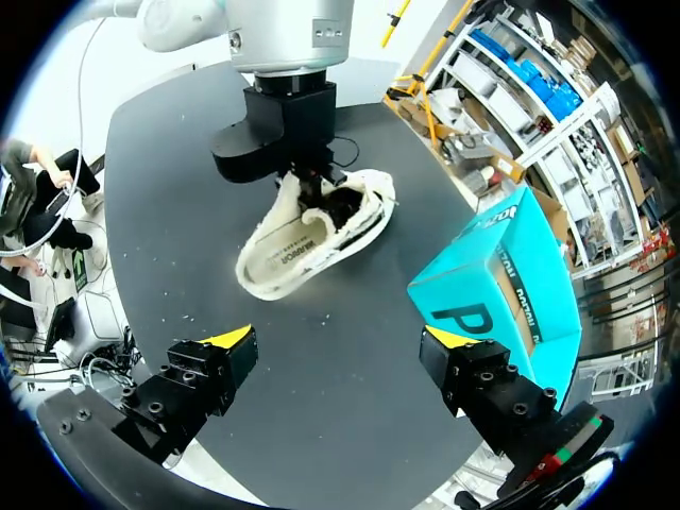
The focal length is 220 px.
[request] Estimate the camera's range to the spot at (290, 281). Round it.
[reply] Close to 25 centimeters.
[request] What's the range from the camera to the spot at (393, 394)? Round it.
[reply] The spot at (393, 394) sits about 28 centimeters away.
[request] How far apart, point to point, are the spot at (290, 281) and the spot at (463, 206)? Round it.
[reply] That's roughly 42 centimeters.
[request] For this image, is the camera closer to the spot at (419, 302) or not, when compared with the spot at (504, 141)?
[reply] yep
